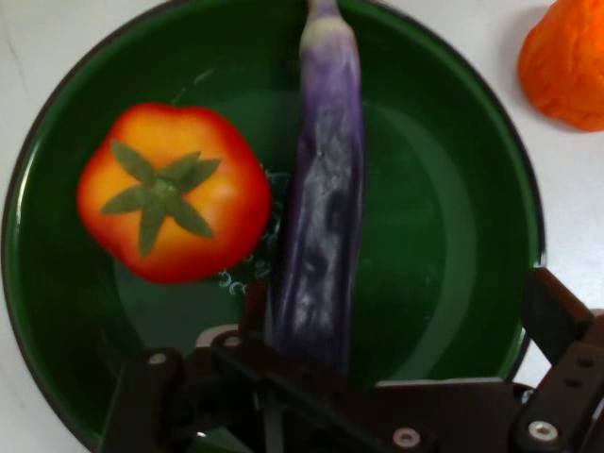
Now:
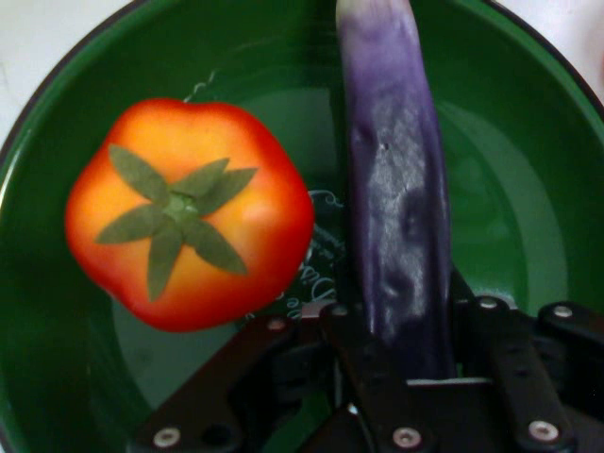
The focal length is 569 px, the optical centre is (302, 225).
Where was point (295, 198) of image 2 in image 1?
[254, 182]
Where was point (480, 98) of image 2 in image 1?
[412, 105]
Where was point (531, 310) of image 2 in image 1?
[449, 276]
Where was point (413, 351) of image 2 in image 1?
[342, 301]
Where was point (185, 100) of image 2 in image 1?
[173, 102]
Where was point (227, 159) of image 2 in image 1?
[200, 152]
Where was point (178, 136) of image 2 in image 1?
[164, 133]
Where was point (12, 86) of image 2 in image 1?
[32, 88]
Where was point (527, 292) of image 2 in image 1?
[446, 262]
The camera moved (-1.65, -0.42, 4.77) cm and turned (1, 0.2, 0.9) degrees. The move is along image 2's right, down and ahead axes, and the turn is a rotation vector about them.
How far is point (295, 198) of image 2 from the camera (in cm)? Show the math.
Same point in image 1: (254, 182)
Lens distortion: small
With the camera's turn undone = (254, 182) rotated by (-1, -0.2, -0.9) degrees = (251, 193)
Disparity in x = 251 - 295 = -44 px
Pixels from centre = 251 - 302 = -51 px
Depth = (focal length * move right - pixels from centre * move ahead) / disparity = (569 * (-1.65) - (-51) * 4.77) / (-44) = (-938.85 - (-243.27)) / (-44) = -695.58 / (-44) = 15.8 cm
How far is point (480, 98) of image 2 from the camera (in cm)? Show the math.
Same point in image 1: (412, 105)
Lens distortion: small
With the camera's turn undone = (412, 105) rotated by (-1, -0.2, -0.9) degrees = (408, 114)
Disparity in x = 408 - 480 = -72 px
Pixels from centre = 408 - 302 = 106 px
Depth = (focal length * move right - pixels from centre * move ahead) / disparity = (569 * (-1.65) - 106 * 4.77) / (-72) = (-938.85 - 505.62) / (-72) = -1444.47 / (-72) = 20.1 cm
